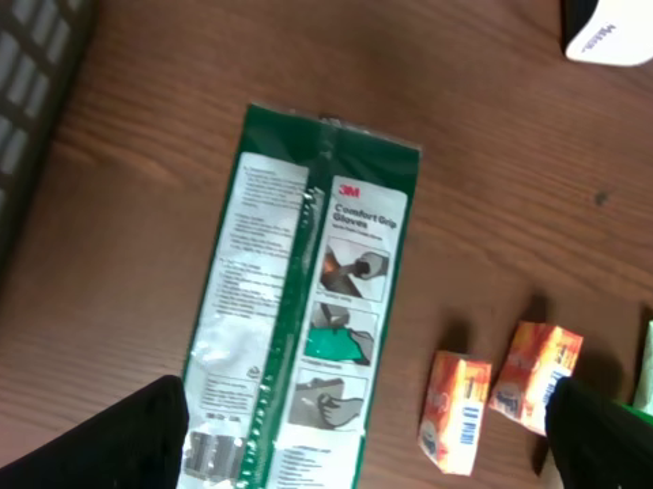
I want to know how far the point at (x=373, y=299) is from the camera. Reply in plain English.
Measured from the camera, the point at (x=373, y=299) is 33.0 cm away.

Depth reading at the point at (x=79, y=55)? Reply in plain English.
Relative to the camera, the point at (x=79, y=55) sits at a depth of 32.9 cm.

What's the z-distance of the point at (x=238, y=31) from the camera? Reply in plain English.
Seen from the camera, the point at (x=238, y=31) lies at a depth of 34.6 cm.

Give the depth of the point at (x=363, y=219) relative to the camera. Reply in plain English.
Along the camera's viewing axis, the point at (x=363, y=219) is 33.2 cm out.

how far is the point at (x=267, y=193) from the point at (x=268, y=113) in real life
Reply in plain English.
The vector from the point at (x=268, y=113) to the point at (x=267, y=193) has a length of 6.5 cm.

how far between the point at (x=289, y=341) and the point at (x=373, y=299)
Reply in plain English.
Going straight from the point at (x=289, y=341) to the point at (x=373, y=299) covers 6.9 cm.

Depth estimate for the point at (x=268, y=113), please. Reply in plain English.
The point at (x=268, y=113) appears at a camera distance of 34.1 cm.

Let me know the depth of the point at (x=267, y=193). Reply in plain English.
The scene depth at the point at (x=267, y=193) is 32.6 cm.

